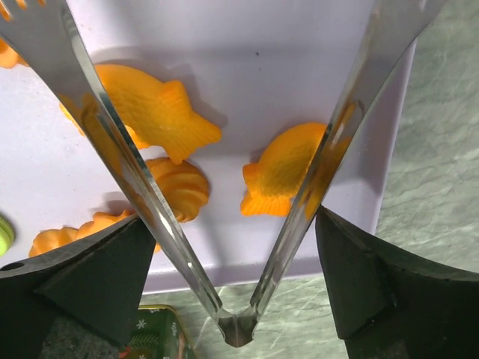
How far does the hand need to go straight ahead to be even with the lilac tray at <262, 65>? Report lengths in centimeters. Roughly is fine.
3cm

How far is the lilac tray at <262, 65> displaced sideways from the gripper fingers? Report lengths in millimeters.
right 12mm

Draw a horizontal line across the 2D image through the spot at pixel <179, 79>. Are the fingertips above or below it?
below

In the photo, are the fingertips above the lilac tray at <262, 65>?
no

